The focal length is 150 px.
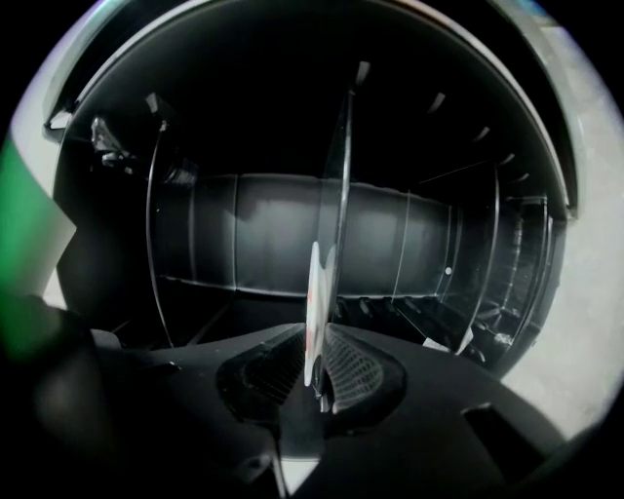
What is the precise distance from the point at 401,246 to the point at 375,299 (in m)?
0.166

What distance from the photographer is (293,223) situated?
34.3cm

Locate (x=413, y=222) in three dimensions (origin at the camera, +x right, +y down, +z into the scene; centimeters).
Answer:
(28.1, -8.1, 35.9)

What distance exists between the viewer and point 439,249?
37.7 cm

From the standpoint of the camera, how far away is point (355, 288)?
15.05 inches

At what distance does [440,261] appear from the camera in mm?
383

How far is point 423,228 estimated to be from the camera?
363mm

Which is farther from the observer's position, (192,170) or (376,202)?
(376,202)

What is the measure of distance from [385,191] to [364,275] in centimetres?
22.7

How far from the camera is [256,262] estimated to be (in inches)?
13.98

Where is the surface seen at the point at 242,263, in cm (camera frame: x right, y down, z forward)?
(-18.2, 3.1, 35.3)

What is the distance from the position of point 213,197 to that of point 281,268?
255 mm

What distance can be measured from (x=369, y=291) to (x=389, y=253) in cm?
11.9

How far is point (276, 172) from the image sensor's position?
0.317 meters

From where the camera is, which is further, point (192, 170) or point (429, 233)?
point (429, 233)

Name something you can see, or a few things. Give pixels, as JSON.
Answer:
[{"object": "plate", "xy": [314, 293]}]

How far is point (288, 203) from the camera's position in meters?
0.334
